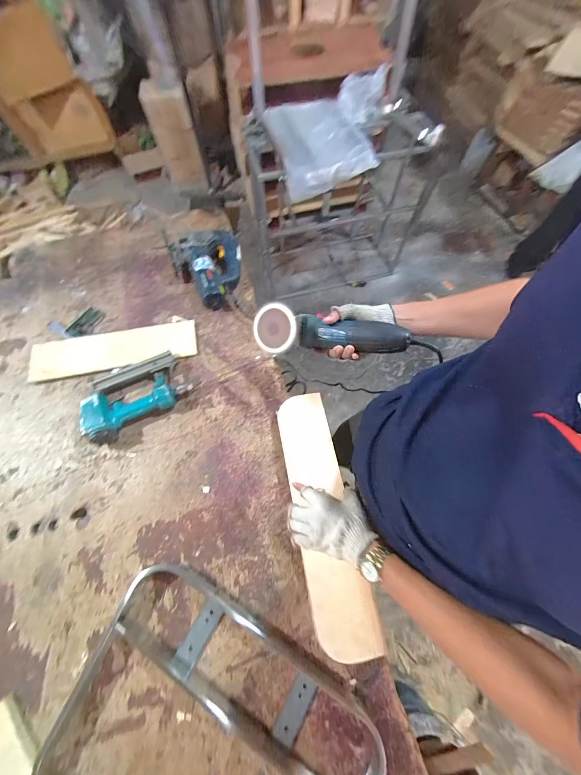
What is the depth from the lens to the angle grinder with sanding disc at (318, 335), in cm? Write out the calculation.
Edges: (253, 336), (407, 332)
Actual size across the line of sight: about 28.3 cm
Size in the image = sqrt((407 - 253)^2 + (336 - 332)^2) = 154 px
Focal length: about 290 px
Depth = focal length * actual size / size in the image = 290 * 28.3 / 154 = 53.3 cm
